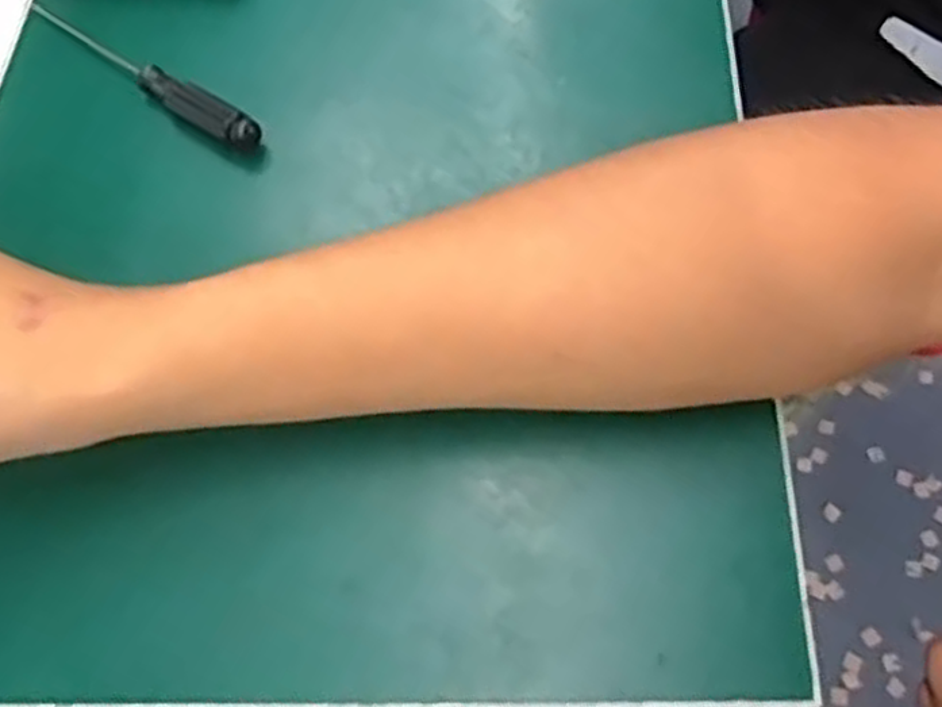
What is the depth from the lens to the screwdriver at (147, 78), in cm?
37.0
